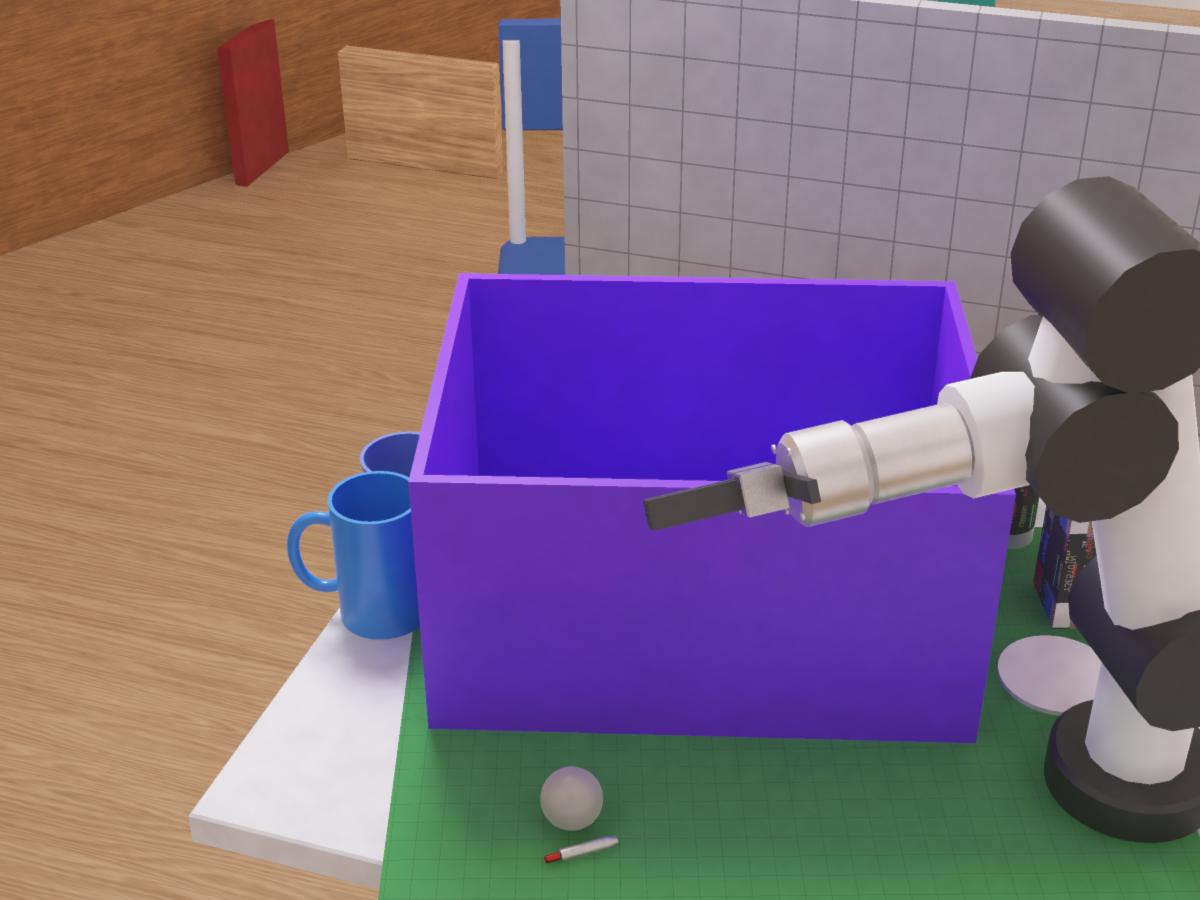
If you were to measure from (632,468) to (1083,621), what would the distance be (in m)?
0.454

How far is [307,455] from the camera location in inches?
126.70

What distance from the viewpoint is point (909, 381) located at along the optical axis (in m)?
1.402

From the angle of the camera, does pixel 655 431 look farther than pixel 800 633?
Yes

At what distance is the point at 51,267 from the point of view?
3.875 metres

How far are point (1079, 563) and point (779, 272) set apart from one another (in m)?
0.554

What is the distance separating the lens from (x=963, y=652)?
118.4 centimetres

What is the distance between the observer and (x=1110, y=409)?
946mm

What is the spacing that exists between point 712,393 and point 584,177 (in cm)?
43.3

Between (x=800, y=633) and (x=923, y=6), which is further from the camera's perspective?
(x=923, y=6)

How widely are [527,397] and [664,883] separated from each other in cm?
46.3

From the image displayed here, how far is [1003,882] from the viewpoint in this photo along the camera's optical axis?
1119 mm

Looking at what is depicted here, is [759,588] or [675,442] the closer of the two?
[759,588]

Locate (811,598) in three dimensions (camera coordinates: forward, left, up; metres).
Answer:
(1.164, -0.145, -0.102)

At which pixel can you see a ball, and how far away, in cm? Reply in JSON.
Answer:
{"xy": [571, 798], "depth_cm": 113.4}

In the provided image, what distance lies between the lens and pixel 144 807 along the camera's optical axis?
2448 mm

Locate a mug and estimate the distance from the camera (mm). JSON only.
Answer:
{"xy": [367, 554], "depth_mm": 1285}

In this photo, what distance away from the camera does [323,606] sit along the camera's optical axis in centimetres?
283.4

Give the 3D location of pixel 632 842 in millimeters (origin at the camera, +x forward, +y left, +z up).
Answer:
(1150, -22, -267)
